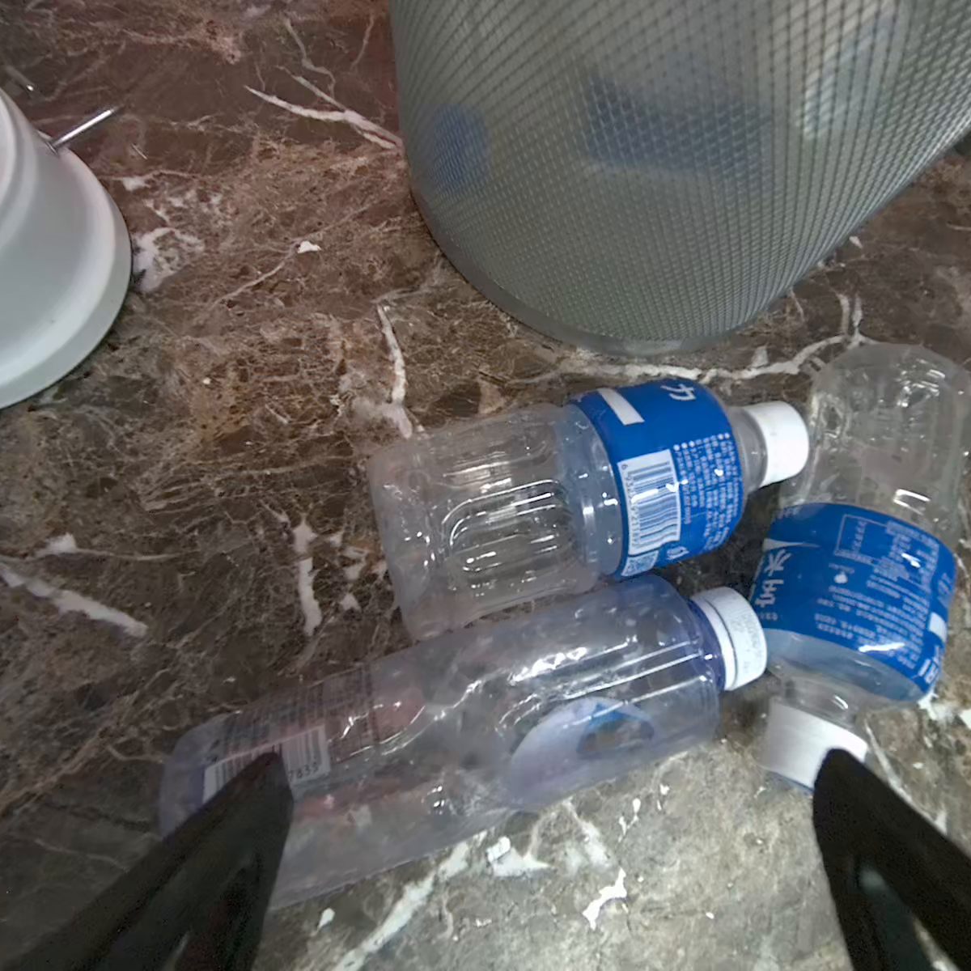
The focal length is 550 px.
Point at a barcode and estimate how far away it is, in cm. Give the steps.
Position in the image: (646, 473)
Endpoints: (646, 455), (656, 548)
Size in pixels = sqrt((656 - 646)^2 + (548 - 455)^2) = 94 px
Real size: about 2.9 cm
Distance = focal length * real size / size in pixels = 550 * 2.9 / 94 = 17.0 cm
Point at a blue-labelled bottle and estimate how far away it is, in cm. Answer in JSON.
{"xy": [857, 571], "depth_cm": 18.2}
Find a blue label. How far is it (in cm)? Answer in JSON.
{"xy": [663, 422], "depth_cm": 18.0}
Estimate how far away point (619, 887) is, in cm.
19.6
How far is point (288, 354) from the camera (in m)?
0.227
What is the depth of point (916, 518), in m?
0.191
